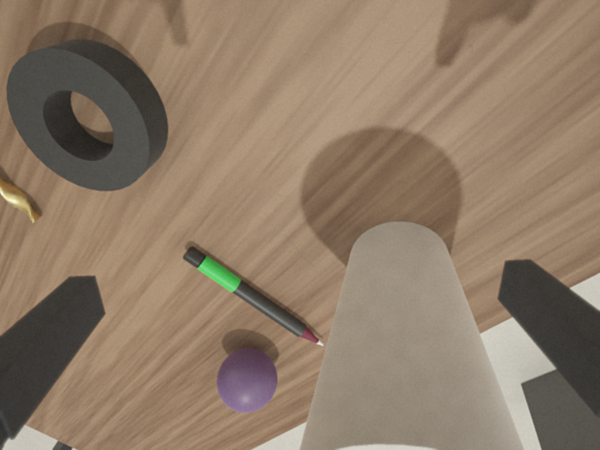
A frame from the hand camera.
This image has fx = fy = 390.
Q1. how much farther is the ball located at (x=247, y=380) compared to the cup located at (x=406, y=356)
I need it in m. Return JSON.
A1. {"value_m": 0.121}

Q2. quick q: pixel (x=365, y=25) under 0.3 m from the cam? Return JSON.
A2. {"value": true}

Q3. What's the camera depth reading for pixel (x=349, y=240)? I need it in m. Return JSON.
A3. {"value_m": 0.205}

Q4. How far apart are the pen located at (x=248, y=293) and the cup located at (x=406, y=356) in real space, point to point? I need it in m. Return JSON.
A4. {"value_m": 0.126}

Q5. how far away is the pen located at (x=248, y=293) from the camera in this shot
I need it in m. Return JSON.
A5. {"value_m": 0.231}

